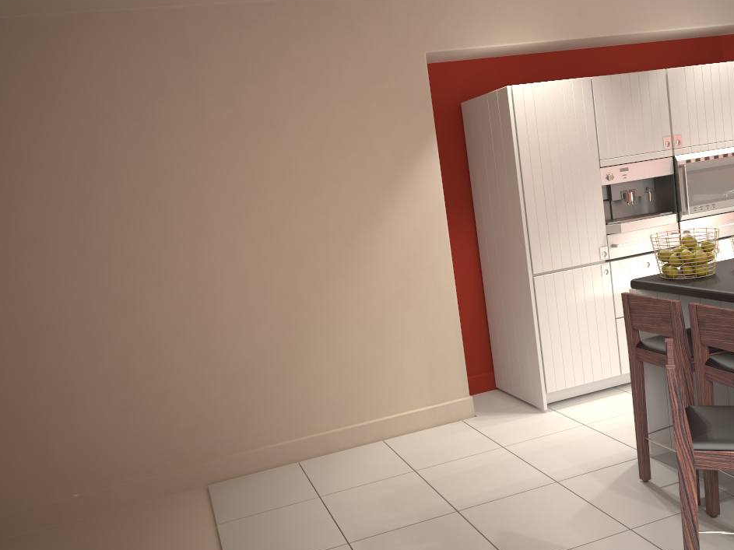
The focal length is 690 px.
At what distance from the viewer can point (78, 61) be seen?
13.3ft

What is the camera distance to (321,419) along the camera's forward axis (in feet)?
15.4

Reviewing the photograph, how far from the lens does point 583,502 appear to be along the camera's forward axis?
11.7ft

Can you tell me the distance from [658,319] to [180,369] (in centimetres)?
282

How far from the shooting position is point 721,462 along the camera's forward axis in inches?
89.6

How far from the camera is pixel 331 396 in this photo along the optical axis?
4703 millimetres

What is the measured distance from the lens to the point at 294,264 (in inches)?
179

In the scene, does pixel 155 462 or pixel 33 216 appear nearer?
pixel 33 216

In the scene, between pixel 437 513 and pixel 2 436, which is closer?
pixel 437 513

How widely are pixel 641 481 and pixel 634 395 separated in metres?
0.48

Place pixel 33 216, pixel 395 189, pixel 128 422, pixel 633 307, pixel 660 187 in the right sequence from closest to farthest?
pixel 633 307
pixel 33 216
pixel 128 422
pixel 395 189
pixel 660 187

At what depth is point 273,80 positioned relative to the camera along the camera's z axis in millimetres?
4413

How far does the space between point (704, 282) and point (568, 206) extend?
1.43 m

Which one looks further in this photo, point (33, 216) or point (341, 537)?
point (33, 216)

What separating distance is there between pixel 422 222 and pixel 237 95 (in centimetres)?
150

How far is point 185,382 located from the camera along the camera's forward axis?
440 cm

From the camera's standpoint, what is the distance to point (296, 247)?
4.55 meters

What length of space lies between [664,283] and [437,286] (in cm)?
164

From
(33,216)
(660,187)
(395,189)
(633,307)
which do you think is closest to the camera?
(633,307)

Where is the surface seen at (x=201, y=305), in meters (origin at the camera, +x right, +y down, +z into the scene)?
(-1.06, 0.19, 4.39)

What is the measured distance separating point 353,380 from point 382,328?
16.1 inches

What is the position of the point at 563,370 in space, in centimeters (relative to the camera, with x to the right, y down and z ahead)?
(138, 67, 489)

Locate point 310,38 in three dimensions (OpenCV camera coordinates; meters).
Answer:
(-0.36, -1.54, 4.46)
